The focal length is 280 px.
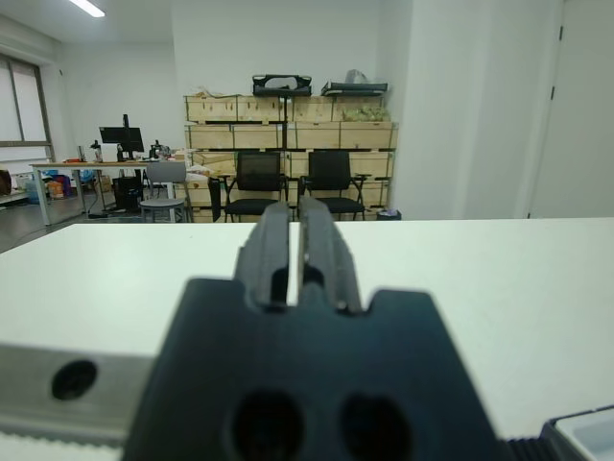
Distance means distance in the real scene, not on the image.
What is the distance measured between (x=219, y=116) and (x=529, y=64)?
307.4 cm

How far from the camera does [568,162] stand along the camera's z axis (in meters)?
2.434

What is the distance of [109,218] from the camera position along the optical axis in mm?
3606

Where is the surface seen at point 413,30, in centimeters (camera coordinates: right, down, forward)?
(116.7, -194.5, 270.0)

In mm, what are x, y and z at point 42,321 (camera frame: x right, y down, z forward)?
(-275, 98, 306)

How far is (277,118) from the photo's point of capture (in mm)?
3052

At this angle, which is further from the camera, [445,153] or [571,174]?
[445,153]

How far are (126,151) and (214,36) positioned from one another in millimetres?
1635

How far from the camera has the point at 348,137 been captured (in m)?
3.274

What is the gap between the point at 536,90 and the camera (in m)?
2.684

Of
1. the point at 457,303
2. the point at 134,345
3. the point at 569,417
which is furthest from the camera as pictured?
the point at 457,303

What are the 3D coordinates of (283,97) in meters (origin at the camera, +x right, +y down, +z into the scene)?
(-0.099, -1.443, 3.026)

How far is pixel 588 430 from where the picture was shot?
14.4 centimetres

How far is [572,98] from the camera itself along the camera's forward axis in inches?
92.97

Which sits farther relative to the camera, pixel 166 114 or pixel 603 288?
pixel 166 114

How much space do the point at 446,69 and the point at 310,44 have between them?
59.02 inches

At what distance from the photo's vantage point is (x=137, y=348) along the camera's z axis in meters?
0.267

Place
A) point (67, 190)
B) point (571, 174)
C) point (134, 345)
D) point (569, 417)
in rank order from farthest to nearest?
point (67, 190) > point (571, 174) > point (134, 345) > point (569, 417)

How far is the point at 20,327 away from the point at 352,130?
337.1 cm

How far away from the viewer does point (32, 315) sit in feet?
1.037

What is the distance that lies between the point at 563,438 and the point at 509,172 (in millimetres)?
3608

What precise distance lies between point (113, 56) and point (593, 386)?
5410 millimetres

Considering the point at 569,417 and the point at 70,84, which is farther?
the point at 70,84
